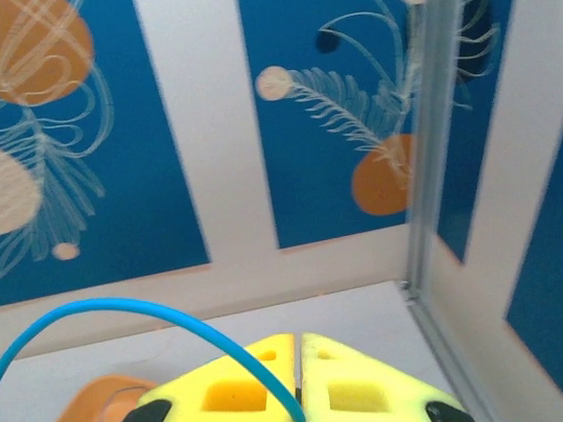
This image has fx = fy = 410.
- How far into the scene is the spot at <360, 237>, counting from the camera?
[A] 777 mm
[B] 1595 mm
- [A] 777 mm
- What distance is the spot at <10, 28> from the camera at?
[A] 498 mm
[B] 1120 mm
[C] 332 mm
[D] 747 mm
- [A] 498 mm
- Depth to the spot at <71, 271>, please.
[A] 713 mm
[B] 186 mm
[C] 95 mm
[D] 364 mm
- [A] 713 mm
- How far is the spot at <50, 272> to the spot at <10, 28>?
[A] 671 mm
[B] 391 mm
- [B] 391 mm
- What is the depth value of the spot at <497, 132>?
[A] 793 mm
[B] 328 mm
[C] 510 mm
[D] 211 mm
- [C] 510 mm
